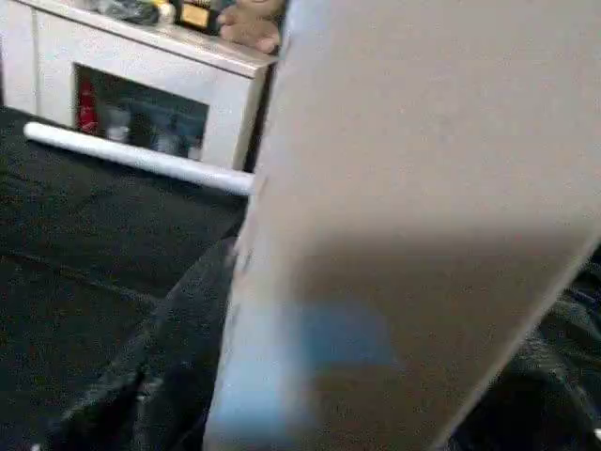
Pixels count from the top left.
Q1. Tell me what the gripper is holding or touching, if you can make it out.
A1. Unclear, possibly the cardboard

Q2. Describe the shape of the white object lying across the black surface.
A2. It is long, straight and thin, like a rod or tube.

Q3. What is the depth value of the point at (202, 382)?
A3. 6.5 centimeters

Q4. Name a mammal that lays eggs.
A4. The platypus is a mammal that lays eggs.

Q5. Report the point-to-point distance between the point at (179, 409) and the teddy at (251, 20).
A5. 77.7 centimeters

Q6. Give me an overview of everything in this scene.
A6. A large, blurry piece of brown cardboard, perhaps a box, with blue patches fills much of the view. Behind it, a long white tube lies on a black surface. In the background is a white cabinet with a dark glass-like panel, and a teddy bear and other items sit on top.

